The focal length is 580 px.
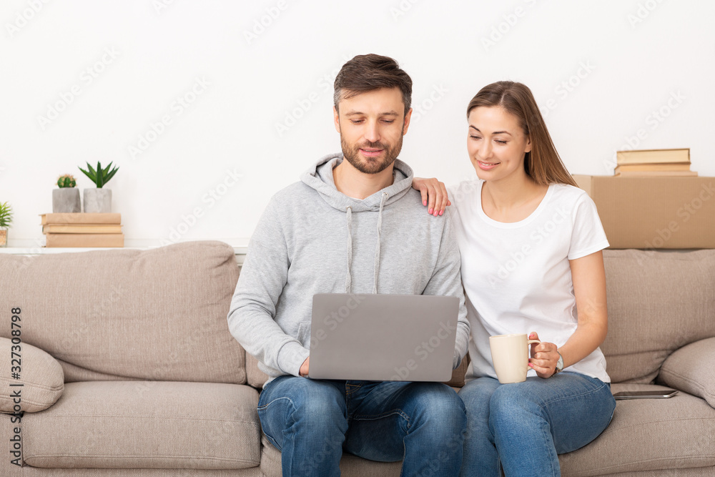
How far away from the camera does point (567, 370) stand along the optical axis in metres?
1.51

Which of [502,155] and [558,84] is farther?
[558,84]

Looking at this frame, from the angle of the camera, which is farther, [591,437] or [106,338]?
[106,338]

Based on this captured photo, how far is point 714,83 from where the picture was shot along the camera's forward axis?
2340 millimetres

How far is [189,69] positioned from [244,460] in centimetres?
146

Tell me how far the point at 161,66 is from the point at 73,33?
340 mm

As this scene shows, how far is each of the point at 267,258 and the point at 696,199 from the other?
1.51 meters

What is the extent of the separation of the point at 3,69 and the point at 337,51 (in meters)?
1.25

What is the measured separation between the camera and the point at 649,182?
6.56 ft

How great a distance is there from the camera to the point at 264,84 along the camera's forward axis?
2.22m

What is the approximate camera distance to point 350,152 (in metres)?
1.50

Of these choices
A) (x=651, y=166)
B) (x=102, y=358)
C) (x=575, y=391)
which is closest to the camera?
(x=575, y=391)

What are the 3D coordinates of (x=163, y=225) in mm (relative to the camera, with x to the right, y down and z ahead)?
(-748, -50, 2219)

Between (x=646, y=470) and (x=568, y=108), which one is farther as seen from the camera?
(x=568, y=108)

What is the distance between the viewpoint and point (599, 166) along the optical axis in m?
2.32

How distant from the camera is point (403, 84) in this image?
151cm

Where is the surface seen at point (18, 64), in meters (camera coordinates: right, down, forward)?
(-1.26, -0.65, 2.15)

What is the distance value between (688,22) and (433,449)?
82.3 inches

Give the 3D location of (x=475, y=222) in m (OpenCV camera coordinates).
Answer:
(0.33, -0.04, 1.63)

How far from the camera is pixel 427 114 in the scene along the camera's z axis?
227 centimetres

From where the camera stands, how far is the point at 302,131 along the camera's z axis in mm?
2242

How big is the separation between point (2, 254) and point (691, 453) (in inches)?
80.6

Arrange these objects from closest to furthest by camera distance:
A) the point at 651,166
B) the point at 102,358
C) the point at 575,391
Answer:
the point at 575,391 < the point at 102,358 < the point at 651,166
